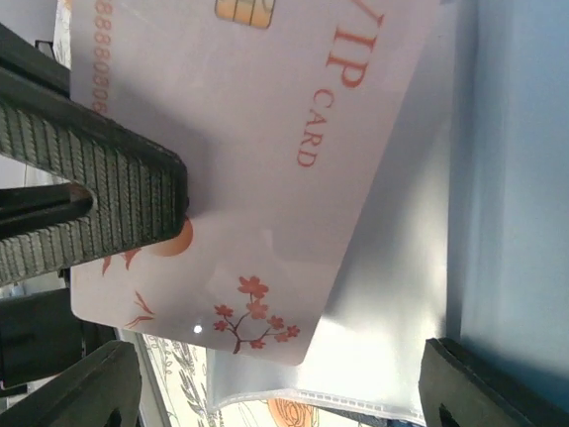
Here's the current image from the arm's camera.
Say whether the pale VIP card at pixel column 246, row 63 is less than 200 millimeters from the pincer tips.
yep
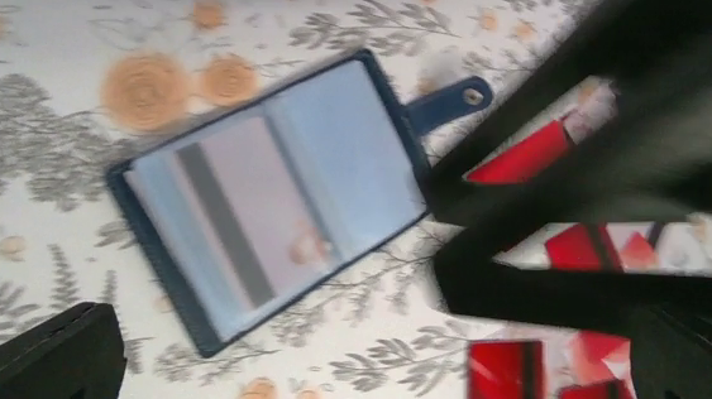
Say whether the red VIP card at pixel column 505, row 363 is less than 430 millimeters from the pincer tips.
yep
